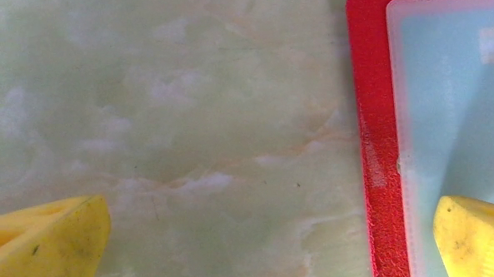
1. Forward distance along the approach axis, fingertips to the teal credit card? Reply in plain English.
25 mm more.
2. So is the teal credit card left of the fingers, or right of them? Reply in plain English.
Right, that's it.
3. How much higher or lower than the tool line is the teal credit card, as seen by the wrist camera? Reply in plain English.
Just 35 mm up.
